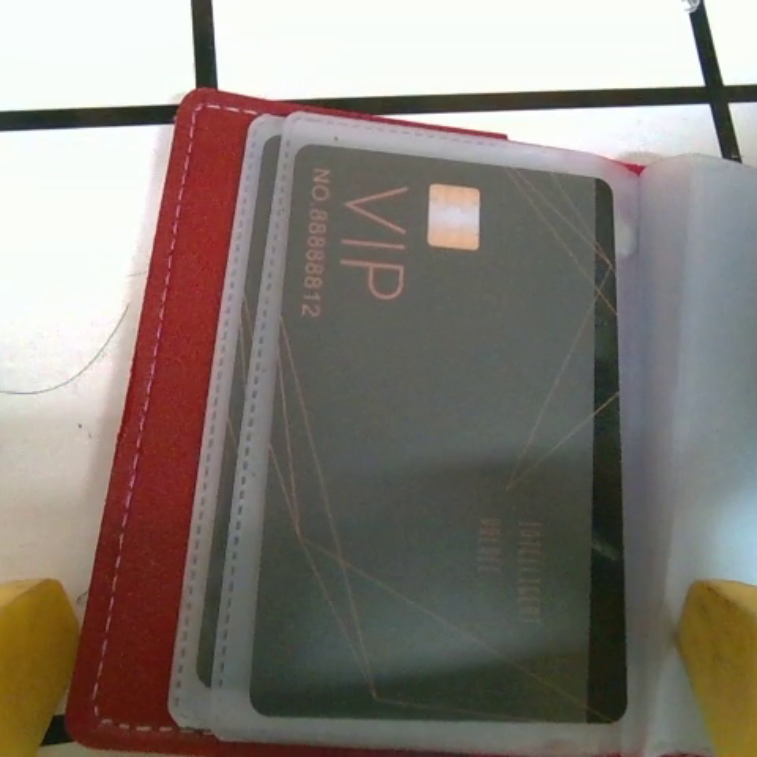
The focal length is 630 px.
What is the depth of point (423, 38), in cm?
11.9
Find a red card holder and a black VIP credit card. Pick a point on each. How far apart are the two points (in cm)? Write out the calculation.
Red card holder: pixel (119, 694), depth ≈ 8.5 cm
Black VIP credit card: pixel (440, 579), depth ≈ 8.8 cm
Difference in the image plane ≈ 4.7 cm
Depth difference = 8.8 − 8.5 = 0.3 cm
Straight-line distance = √(difference in the image plane² + depth difference²) = √(4.7² + 0.3²) = 4.7 cm
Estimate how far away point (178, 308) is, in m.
0.10
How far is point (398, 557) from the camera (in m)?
0.09
